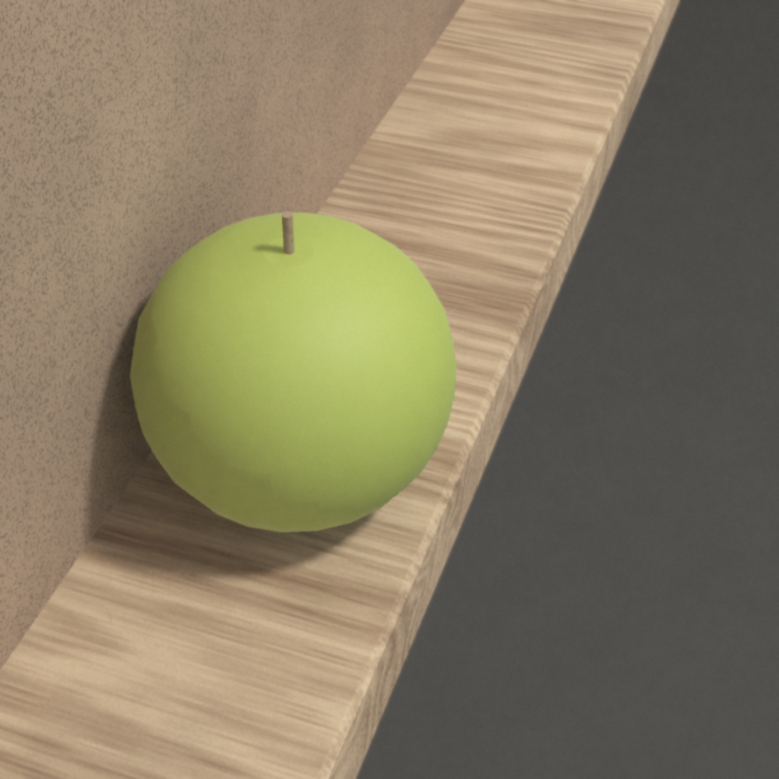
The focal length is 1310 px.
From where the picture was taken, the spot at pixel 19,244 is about 0.268 meters away.
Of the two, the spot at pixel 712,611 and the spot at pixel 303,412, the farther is the spot at pixel 712,611.
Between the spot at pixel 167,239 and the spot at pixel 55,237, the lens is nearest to the spot at pixel 55,237.
